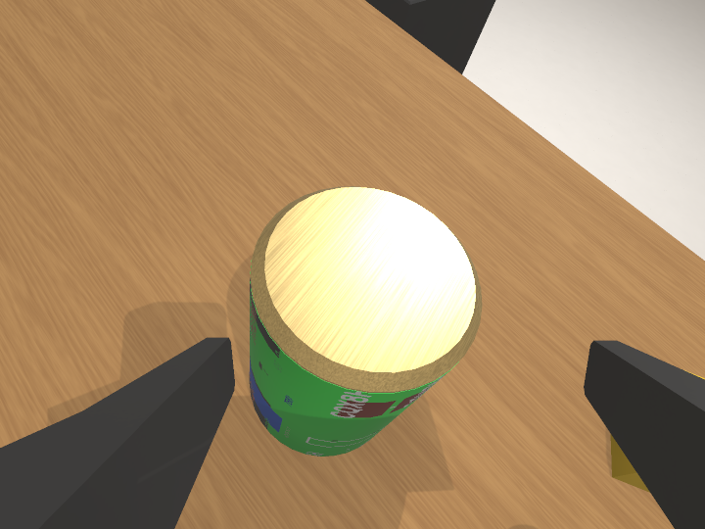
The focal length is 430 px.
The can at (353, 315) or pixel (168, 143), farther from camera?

Looks like pixel (168, 143).

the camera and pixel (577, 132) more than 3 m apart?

No

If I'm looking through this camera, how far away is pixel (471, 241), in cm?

Maybe 29.5 cm.

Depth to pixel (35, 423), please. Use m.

The camera is 0.186 m from pixel (35, 423).

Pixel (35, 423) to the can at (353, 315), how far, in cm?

My estimate is 16.2 cm.

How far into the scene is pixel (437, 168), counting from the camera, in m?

Maybe 0.328 m.

